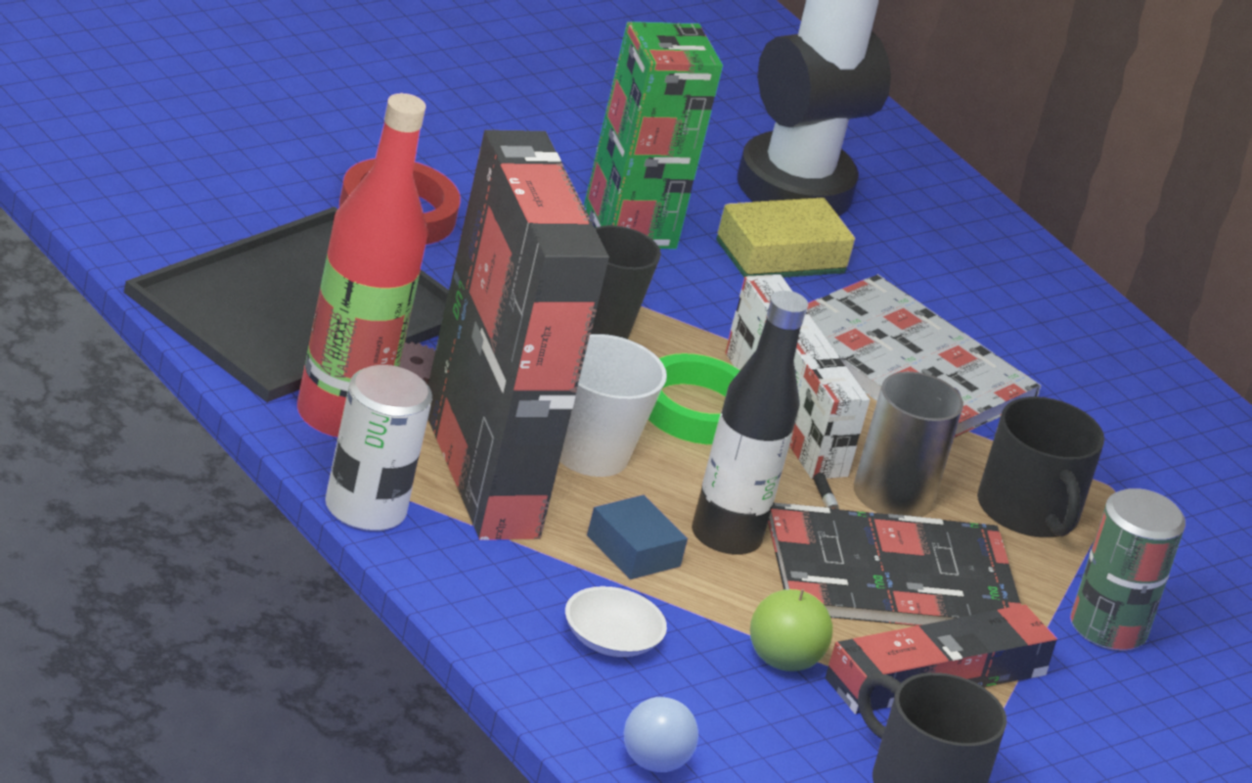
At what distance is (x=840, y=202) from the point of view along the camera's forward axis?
4252mm

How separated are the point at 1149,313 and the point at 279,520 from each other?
1198 mm

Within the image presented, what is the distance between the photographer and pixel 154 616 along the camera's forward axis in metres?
4.86

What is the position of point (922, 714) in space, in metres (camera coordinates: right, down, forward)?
(0.230, 0.251, 3.605)

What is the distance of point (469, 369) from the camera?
376.1 cm

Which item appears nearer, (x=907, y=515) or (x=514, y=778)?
(x=907, y=515)

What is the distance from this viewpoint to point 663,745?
11.493ft

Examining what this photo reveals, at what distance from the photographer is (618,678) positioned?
362.5 centimetres

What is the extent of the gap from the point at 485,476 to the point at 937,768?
454 millimetres

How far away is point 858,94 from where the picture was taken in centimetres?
419.8

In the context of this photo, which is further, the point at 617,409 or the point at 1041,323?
the point at 1041,323

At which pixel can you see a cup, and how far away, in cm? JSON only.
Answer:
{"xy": [610, 405], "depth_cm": 379.1}

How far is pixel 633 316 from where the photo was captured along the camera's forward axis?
4.00 m

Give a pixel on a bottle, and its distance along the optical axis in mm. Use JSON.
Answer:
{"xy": [752, 437], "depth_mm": 3728}

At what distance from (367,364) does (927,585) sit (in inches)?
19.32

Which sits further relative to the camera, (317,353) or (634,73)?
(634,73)

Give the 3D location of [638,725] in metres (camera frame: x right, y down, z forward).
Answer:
(0.009, 0.252, 3.510)

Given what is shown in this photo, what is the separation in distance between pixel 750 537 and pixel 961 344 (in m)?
0.40

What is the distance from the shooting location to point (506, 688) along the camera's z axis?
3.59 m
